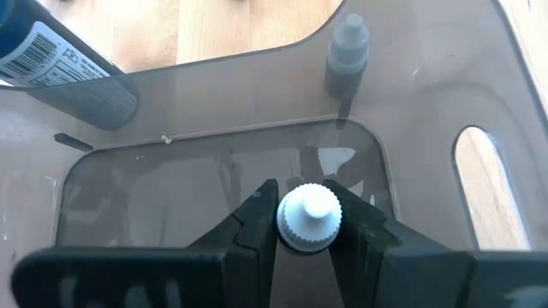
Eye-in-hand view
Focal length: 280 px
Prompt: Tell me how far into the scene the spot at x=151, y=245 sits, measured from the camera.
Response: 14.2 cm

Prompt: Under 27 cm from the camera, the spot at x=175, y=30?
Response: yes

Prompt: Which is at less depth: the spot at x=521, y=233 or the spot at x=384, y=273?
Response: the spot at x=384, y=273

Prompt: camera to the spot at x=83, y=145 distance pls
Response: 16.0 cm

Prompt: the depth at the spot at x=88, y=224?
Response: 15.1 cm

